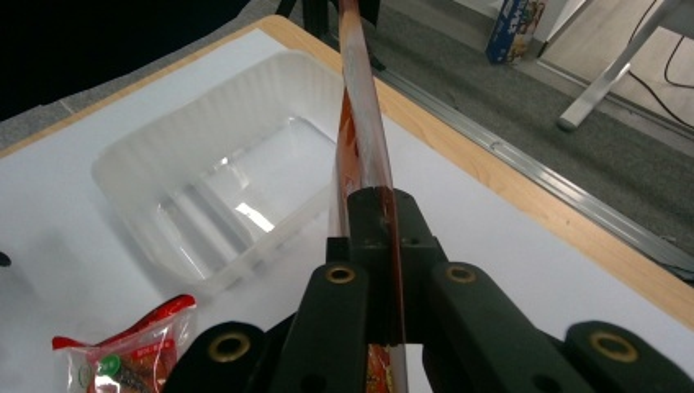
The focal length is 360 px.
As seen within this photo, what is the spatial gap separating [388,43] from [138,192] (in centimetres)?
145.8

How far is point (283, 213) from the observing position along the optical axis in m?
0.38

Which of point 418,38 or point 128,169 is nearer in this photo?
point 128,169

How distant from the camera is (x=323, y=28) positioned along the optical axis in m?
1.57

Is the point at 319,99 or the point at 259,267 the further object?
the point at 319,99

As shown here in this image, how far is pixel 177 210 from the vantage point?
14.83 inches

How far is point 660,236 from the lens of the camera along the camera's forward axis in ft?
3.67

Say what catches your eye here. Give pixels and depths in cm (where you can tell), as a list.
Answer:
- container (213, 197): 38.6 cm
- bag (360, 123)
- packet (123, 354): 28.7 cm

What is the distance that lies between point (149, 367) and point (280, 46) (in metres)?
0.44

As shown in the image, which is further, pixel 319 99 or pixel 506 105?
pixel 506 105

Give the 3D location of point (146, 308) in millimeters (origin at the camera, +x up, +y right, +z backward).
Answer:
(-104, -184, -325)

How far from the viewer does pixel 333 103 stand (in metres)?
0.41

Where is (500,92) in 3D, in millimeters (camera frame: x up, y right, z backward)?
(418, 621, -1432)

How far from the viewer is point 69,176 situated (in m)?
0.40

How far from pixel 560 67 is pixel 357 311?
1.80 metres

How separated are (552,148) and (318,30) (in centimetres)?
106.9

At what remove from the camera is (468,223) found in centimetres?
37.9

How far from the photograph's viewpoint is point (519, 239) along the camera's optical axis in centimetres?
37.1
